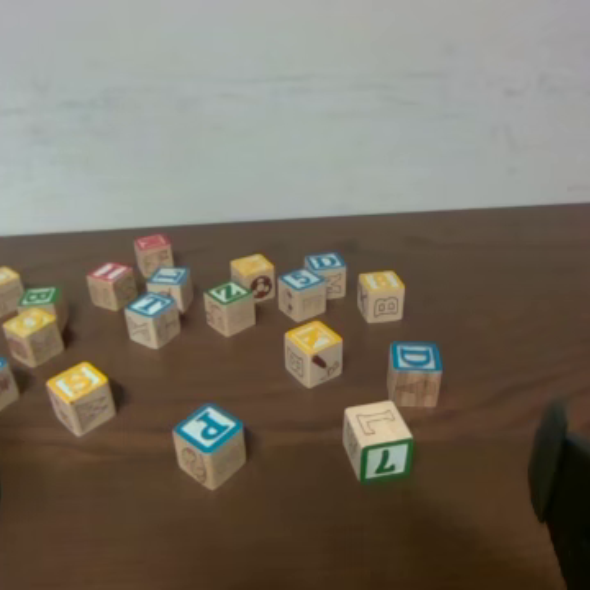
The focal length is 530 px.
To pass between the block seen at (208, 433) and the cube seen at (376, 435) without going around either, which side of the cube seen at (376, 435) should the fingers skim past, right or left? Answer in JSON. Answer: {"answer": "left"}
If this shot were printed on clear film and looked at from the front, would the block seen at (208, 433) appear on the left or right of the cube seen at (376, 435)? Answer in JSON. Answer: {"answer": "left"}
